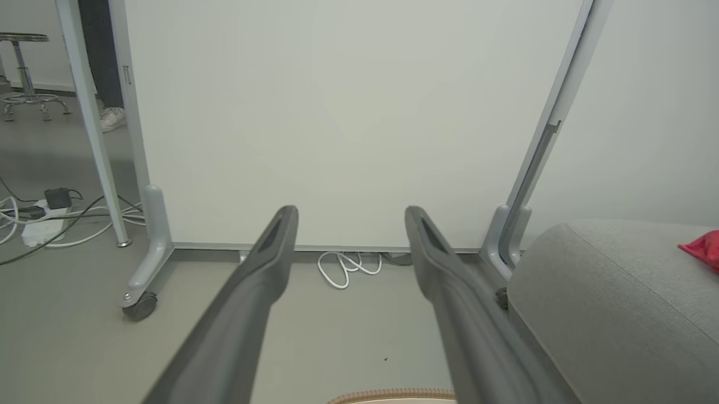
Range to point (652, 333) in mm? Roughly is fine. Leave out the unit.
Answer:
372
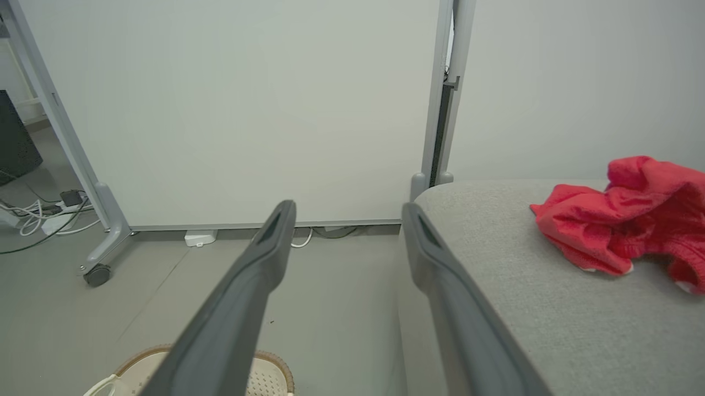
Range to point (413, 184) in mm? Roughly is fine. Leave out the unit.
Answer:
786
